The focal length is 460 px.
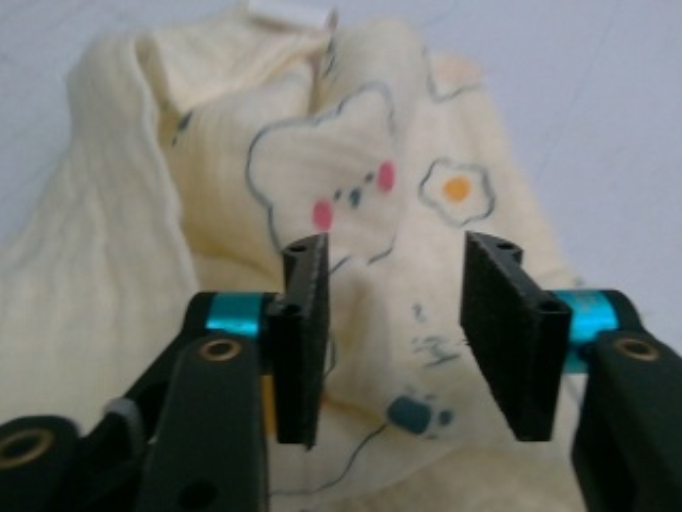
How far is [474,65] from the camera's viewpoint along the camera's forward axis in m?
0.203

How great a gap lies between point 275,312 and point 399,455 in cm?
5.1

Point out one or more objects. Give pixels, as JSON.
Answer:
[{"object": "printed fabric", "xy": [367, 201]}]

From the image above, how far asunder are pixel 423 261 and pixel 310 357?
69mm

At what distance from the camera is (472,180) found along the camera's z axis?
168mm

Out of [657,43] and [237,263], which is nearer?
[237,263]

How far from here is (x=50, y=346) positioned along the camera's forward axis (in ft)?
0.373

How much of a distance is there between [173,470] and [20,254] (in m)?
0.119

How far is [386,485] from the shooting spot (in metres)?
0.104

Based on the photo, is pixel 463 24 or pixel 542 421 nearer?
pixel 542 421

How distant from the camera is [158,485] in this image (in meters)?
0.046

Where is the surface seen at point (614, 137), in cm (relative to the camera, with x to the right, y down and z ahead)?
(11.3, -4.9, 18.8)

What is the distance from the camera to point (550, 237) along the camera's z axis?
0.160 metres

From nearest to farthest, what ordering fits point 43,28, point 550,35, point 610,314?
point 610,314 < point 43,28 < point 550,35

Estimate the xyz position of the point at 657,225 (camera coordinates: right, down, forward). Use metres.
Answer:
(0.117, -0.011, 0.168)

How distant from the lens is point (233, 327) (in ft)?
0.252

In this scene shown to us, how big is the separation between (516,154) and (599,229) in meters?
0.042

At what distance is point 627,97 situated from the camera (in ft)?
0.659
